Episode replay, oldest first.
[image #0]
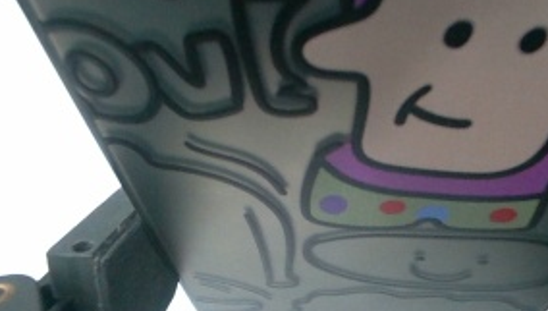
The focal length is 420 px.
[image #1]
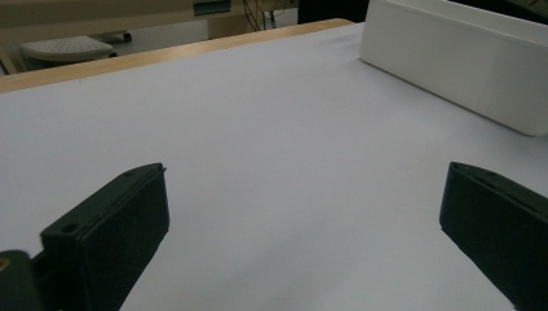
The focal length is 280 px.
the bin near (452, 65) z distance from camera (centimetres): 34
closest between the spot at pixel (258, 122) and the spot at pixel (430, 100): spot at pixel (258, 122)
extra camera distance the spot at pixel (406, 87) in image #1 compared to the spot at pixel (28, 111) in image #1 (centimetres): 10
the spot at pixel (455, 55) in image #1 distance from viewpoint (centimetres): 34
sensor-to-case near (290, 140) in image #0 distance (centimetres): 5
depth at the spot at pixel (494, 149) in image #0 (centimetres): 4
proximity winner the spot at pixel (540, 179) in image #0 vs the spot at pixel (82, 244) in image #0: spot at pixel (540, 179) in image #0
